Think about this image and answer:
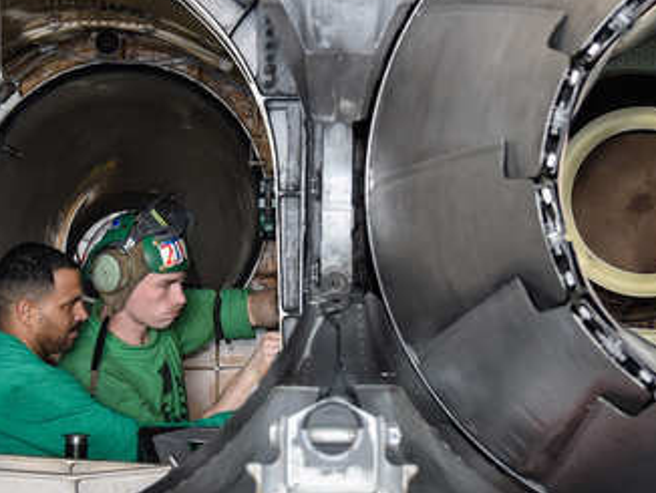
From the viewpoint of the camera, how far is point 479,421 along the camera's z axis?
6.43 feet

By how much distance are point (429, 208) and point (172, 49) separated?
108 inches

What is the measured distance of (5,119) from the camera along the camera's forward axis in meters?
4.45

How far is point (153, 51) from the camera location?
14.8 feet

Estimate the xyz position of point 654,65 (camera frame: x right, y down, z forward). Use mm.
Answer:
(595, -329, 2266)

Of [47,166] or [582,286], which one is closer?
[582,286]

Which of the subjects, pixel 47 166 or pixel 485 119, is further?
pixel 47 166

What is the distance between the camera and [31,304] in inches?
144

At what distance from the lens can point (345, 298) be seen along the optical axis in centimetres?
213

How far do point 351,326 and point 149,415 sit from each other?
2.04 meters

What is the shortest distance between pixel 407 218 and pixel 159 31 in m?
2.42

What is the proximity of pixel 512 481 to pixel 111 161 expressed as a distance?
12.1 ft

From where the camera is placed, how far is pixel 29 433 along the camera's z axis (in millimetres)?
3418

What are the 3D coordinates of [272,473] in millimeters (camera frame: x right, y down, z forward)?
(-81, 331, 1863)

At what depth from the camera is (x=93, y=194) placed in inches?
221

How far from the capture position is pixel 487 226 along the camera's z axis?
1.83 meters

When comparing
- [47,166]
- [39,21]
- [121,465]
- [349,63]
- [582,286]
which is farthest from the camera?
[47,166]

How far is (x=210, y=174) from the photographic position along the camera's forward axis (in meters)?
5.35

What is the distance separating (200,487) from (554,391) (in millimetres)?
681

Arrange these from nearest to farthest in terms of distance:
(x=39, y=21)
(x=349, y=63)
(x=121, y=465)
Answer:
(x=349, y=63) < (x=121, y=465) < (x=39, y=21)

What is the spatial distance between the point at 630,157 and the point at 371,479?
0.84 metres

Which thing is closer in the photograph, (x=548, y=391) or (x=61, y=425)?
(x=548, y=391)

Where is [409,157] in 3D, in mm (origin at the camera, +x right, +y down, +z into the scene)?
(126, -137, 1945)
